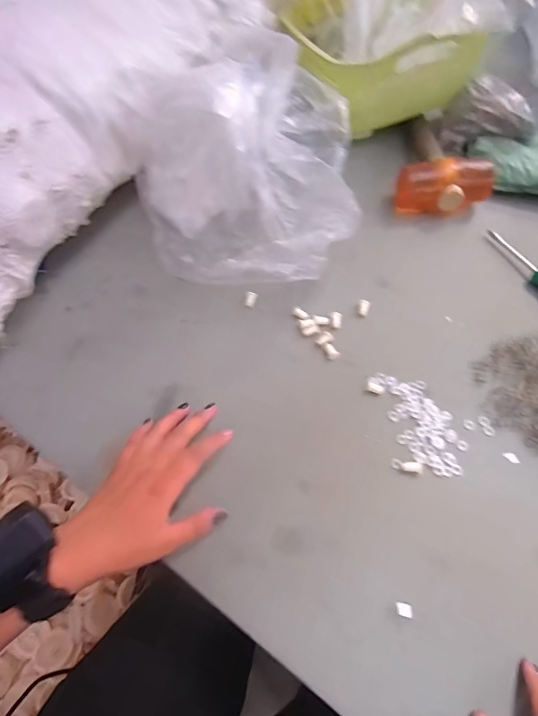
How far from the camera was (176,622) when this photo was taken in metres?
0.465

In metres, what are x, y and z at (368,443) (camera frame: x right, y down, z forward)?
(0.095, 0.082, 0.363)

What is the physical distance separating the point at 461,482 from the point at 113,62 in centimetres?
53.4

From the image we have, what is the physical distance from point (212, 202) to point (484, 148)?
0.380 meters

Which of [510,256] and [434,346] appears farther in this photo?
[510,256]

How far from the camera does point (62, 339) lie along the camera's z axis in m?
0.421

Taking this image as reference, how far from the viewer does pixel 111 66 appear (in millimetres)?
391

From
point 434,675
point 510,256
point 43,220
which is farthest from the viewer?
point 510,256

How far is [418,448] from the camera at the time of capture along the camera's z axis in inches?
14.19

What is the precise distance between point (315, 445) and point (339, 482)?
39 millimetres

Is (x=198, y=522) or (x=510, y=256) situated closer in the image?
(x=198, y=522)

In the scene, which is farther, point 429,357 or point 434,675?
point 429,357

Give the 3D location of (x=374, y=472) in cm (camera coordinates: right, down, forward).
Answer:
(9.6, 10.6, 35.2)

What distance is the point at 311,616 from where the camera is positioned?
29.9 cm

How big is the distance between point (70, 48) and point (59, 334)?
0.909 feet

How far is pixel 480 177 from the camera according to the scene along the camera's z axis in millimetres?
478

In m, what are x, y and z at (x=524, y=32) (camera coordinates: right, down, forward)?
(0.271, -0.345, 0.406)

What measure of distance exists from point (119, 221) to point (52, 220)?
0.284 feet

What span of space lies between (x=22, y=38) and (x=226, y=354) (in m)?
0.336

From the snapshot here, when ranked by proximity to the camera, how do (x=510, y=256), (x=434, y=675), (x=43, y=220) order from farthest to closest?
1. (x=510, y=256)
2. (x=43, y=220)
3. (x=434, y=675)

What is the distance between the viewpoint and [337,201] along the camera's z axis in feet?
1.363

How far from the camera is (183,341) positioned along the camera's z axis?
0.413 meters

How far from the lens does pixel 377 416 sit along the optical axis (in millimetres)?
376
